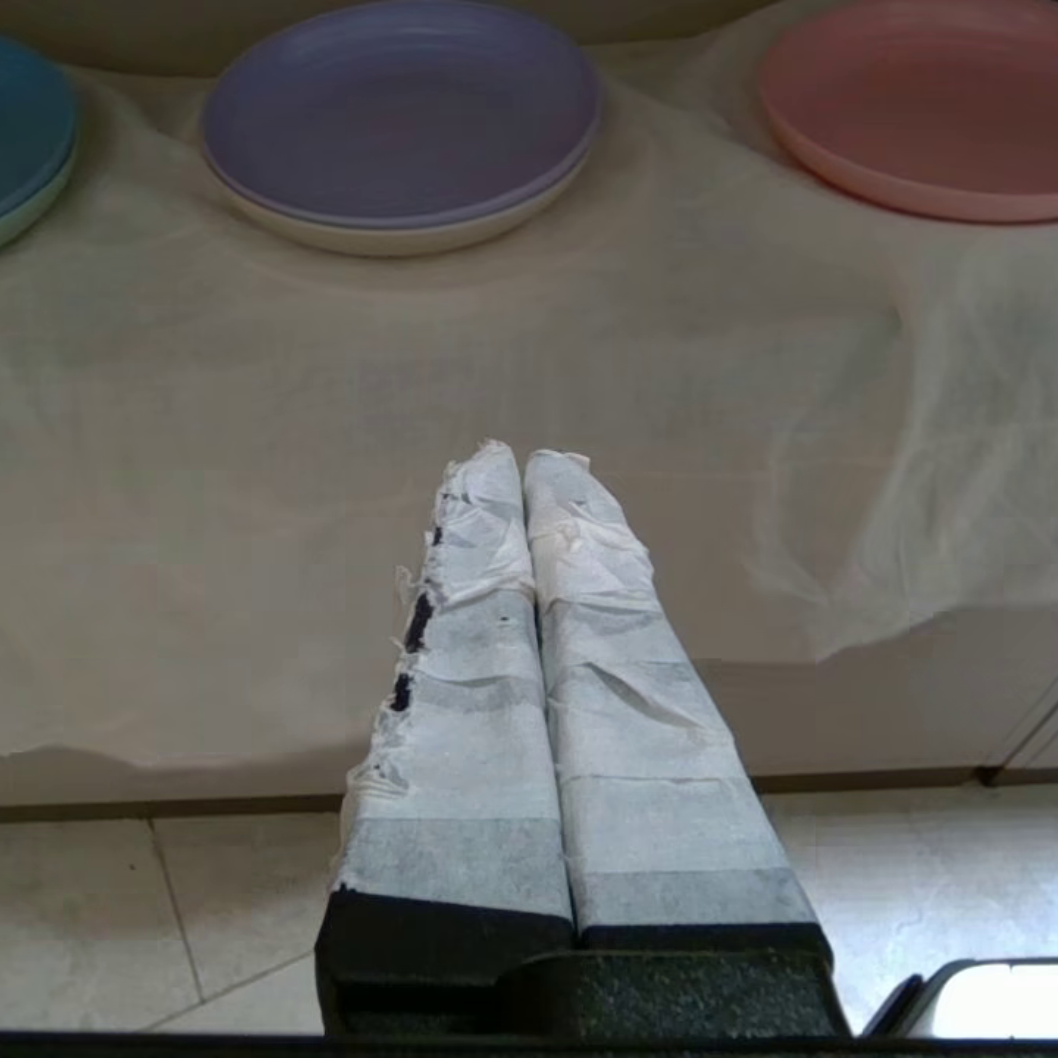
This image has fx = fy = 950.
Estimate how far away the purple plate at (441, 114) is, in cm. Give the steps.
Actual size ≈ 20.3 cm
Endpoints: (203, 114), (598, 114)
Size in the image = 598 - 203 = 395 px
Depth = focal length * actual size / size in the image = 950 * 20.3 / 395 = 48.8 cm
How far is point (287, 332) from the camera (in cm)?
43.0
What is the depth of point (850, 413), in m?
0.429
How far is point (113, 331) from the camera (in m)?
0.438
